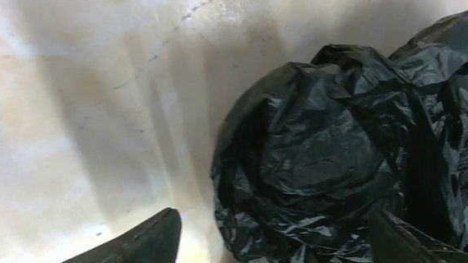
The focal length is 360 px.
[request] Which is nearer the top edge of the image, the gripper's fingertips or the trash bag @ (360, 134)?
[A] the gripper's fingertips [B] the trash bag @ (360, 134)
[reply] B
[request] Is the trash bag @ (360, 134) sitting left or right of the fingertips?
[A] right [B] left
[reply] A
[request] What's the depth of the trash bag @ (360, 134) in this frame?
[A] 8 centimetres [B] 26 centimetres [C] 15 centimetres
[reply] C
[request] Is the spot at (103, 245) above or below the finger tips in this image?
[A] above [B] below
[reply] B
